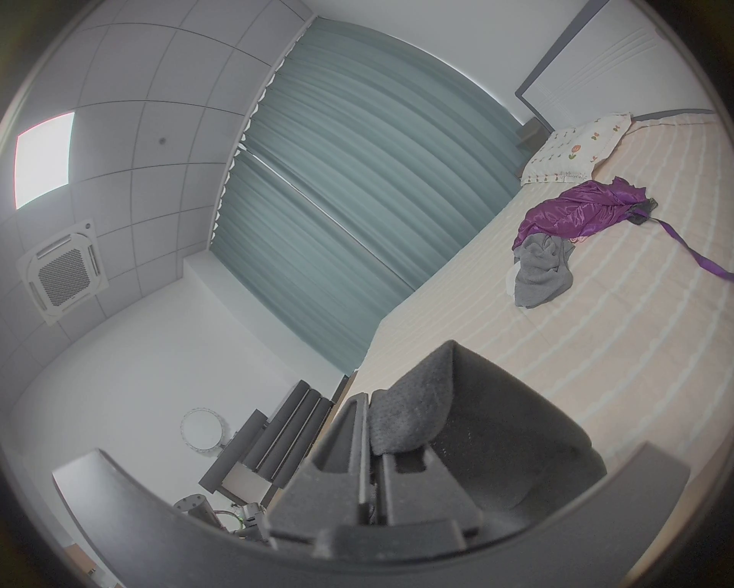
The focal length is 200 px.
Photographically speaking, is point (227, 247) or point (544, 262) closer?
point (544, 262)

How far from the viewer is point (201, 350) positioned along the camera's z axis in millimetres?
2010

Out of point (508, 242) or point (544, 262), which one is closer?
point (544, 262)

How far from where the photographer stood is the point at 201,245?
7.744 ft

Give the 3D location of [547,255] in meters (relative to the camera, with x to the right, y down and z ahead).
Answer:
(0.448, -0.097, 0.379)

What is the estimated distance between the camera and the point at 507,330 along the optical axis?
461 millimetres

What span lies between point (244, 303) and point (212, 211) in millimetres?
1350

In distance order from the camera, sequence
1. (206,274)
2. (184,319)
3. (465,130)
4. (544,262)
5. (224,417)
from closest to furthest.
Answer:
(544,262)
(465,130)
(224,417)
(184,319)
(206,274)

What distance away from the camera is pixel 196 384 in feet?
5.791

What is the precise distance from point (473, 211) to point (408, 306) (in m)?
0.954

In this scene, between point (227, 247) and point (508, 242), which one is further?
point (227, 247)

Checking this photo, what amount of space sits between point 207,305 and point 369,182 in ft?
8.737

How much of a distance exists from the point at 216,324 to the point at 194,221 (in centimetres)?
139.2

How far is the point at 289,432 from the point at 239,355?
1.174 metres

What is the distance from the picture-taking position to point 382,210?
5.413 ft

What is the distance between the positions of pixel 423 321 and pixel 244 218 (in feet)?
7.824

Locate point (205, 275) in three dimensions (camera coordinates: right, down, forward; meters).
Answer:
(-2.262, -0.263, 2.298)

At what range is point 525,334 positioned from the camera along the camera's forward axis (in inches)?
15.48

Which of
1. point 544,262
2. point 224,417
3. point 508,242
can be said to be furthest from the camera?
point 224,417

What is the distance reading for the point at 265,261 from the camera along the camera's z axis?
230.6 cm

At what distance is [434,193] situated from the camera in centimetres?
146.1

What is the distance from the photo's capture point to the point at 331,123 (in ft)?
4.609

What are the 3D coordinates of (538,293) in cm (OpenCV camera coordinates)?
(43.1, -0.3, 40.1)
